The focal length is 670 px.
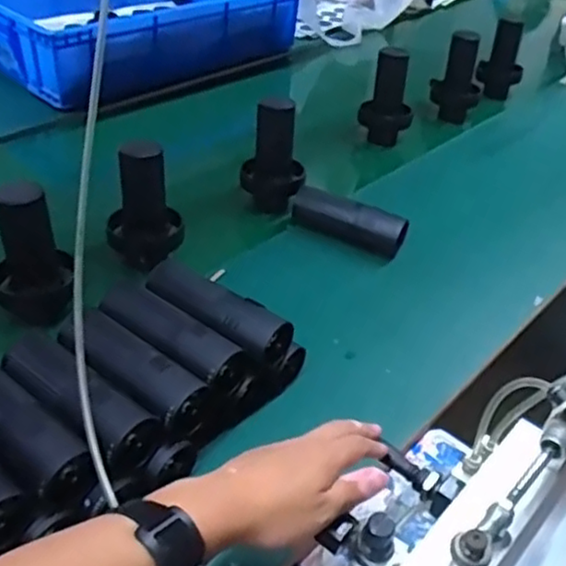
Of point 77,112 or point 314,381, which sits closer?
point 314,381

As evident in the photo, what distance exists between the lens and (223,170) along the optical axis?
1.169 m

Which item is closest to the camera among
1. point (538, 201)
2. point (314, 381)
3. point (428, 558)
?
point (428, 558)

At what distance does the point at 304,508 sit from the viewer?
0.463 metres

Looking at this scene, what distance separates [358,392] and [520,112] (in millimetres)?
1017

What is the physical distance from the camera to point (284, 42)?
1.590 meters

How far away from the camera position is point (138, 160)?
83.5 centimetres

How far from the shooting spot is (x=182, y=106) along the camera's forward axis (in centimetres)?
124.3

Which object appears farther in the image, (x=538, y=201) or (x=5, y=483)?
(x=538, y=201)

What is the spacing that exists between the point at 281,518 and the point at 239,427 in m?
0.238

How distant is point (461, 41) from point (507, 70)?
217 mm

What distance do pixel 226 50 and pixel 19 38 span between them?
0.442 meters

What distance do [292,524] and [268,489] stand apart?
0.030 meters

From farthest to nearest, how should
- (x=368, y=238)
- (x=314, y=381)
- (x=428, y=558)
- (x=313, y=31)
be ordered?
(x=313, y=31), (x=368, y=238), (x=314, y=381), (x=428, y=558)

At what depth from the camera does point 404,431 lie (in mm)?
714

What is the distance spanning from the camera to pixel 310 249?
945 mm

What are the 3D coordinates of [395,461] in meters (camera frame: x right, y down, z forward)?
(0.094, 0.150, 0.559)

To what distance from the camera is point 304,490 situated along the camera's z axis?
0.466 m

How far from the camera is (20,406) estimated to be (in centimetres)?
55.2

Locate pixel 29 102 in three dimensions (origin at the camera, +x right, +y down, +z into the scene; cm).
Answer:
(-53.4, -38.0, 142.1)

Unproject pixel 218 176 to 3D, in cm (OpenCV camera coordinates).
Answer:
(-10.9, -18.1, 114.3)

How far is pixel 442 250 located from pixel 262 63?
0.808 meters

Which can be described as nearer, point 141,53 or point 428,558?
point 428,558
